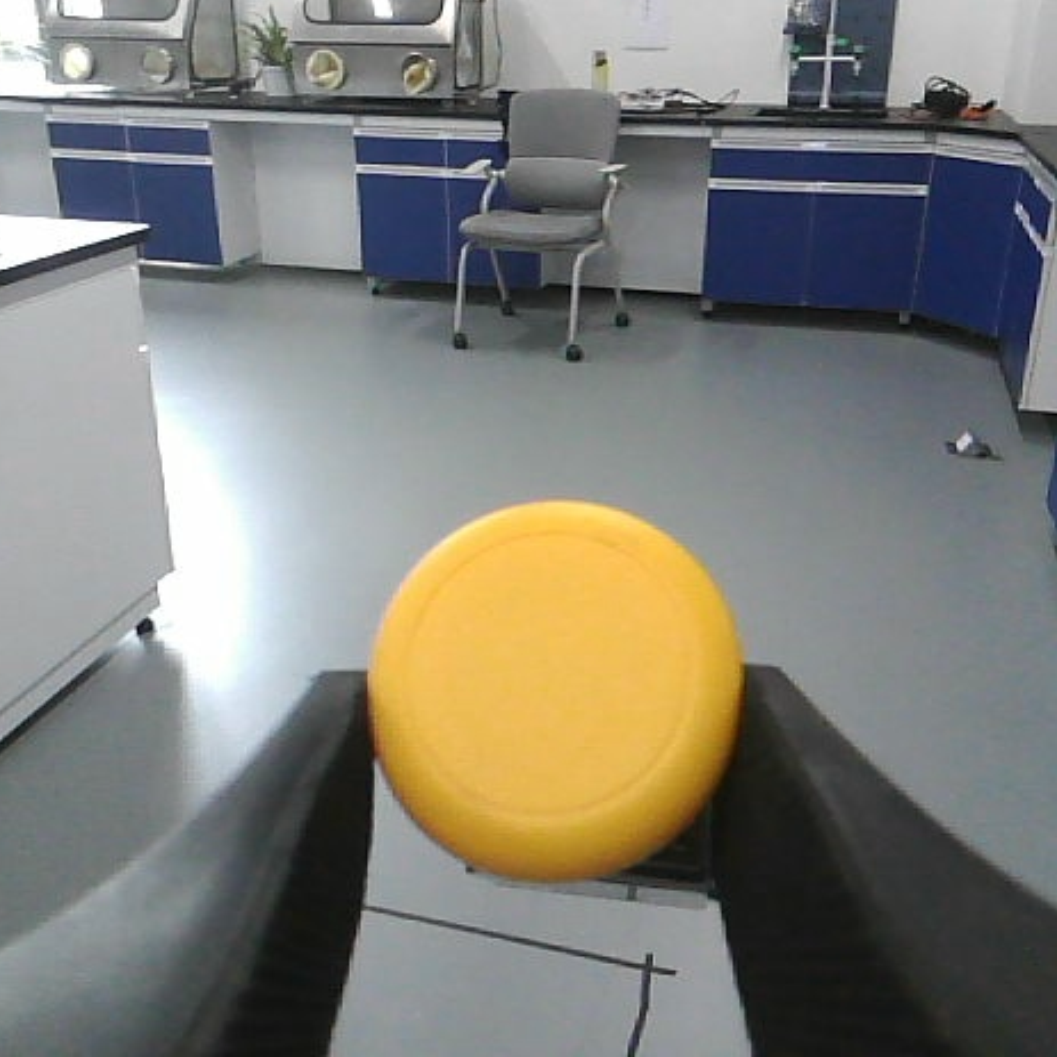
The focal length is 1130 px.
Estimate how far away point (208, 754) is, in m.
1.843
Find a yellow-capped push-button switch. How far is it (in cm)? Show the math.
Pixel: (555, 667)
Opposite edges: (555, 503), (555, 880)
Apparent size = 880 − 503 = 377 px
Physical size ≈ 3.8 cm
Depth = focal length × physical size / apparent size = 1130 × 3.8 / 377 = 11.4 cm
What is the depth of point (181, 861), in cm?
8.0
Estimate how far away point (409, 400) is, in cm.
352.8
